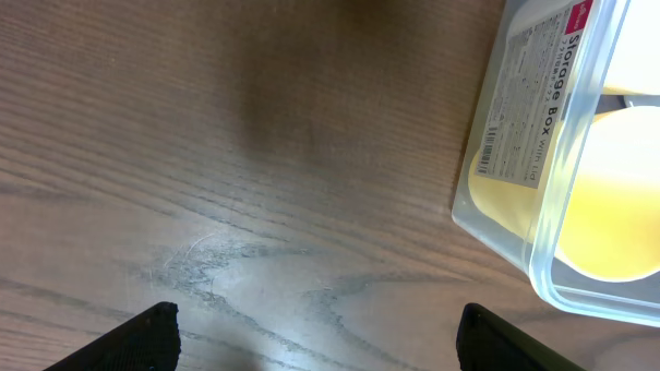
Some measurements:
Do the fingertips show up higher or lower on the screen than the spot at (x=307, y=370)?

Higher.

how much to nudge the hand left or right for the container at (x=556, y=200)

Right 0.093 m.

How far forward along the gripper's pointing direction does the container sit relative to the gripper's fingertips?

Approx. 0.054 m.

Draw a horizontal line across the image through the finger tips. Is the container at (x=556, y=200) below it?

No.

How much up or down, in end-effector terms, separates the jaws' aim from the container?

Up 0.011 m.

